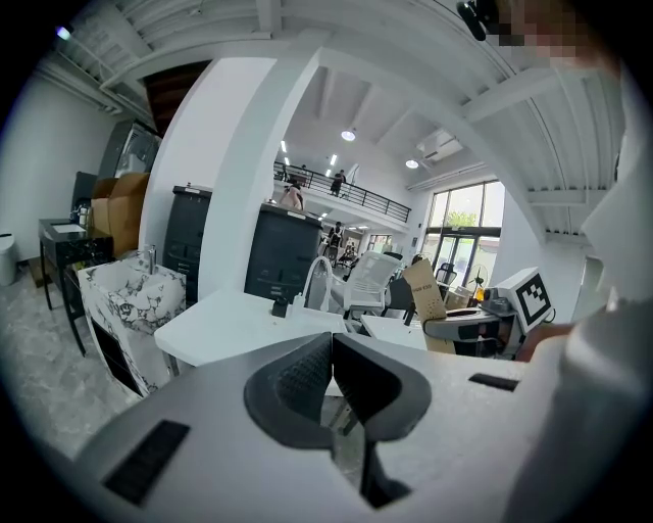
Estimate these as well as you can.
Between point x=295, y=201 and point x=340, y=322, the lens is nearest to point x=340, y=322.
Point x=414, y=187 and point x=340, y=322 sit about 765.3 centimetres from each other.
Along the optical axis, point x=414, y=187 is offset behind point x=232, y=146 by 562.3 centimetres.
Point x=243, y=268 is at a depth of 89.0 centimetres.
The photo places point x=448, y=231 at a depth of 510.0 centimetres.
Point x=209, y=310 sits 53.7 centimetres from the camera.
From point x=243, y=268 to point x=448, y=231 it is 678.8 centimetres.
